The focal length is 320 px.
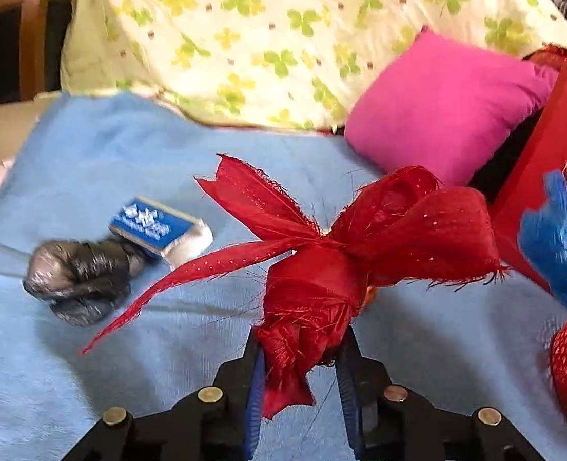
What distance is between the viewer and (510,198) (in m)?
0.357

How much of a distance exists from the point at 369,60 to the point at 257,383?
890 millimetres

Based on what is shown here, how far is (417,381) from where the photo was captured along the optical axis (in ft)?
0.727

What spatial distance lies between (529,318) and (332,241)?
1.212 ft

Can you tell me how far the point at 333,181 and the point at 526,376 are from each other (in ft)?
1.288

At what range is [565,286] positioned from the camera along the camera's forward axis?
0.125 m

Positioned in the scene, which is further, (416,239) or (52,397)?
(52,397)

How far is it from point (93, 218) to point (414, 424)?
1.264ft

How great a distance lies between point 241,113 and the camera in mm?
752

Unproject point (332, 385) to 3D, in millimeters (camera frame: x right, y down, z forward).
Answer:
(36, 115, 213)

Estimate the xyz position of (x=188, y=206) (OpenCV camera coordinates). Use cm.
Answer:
(-12.0, -3.1, 38.4)

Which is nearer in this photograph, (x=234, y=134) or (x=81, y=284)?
(x=81, y=284)

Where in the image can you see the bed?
(16, 390)

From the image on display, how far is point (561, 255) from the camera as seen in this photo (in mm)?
124

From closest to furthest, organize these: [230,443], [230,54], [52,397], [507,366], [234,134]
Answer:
[230,443] → [52,397] → [507,366] → [234,134] → [230,54]

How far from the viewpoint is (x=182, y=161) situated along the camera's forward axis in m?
0.492

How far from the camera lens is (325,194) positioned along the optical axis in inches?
17.71

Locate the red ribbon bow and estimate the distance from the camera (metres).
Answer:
[350, 251], 0.114 metres

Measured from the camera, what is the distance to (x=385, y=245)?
0.103 m
